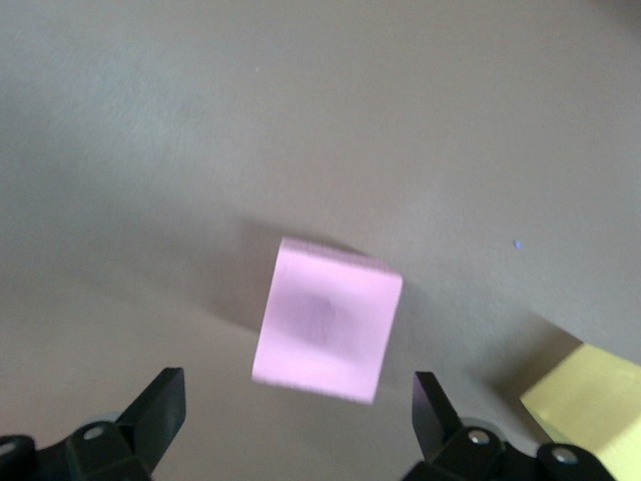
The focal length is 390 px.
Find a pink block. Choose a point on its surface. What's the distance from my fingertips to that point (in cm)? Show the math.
Where the fingertips would meet: pixel (299, 391), depth ~ 16.4 cm
Pink block: pixel (333, 301), depth ~ 18.0 cm
Forward = object depth - fingertip depth = 18.0 - 16.4 = 1.6 cm
Right of the fingertips ~ 1.5 cm
Down from the fingertips ~ -3.6 cm
Straight-line distance = sqrt(forward**2 + right**2 + down**2) = sqrt(1.6**2 + 1.5**2 + (-3.6)**2) = 4.2 cm
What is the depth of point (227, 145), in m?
0.23
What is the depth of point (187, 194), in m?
0.23
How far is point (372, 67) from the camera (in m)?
0.23
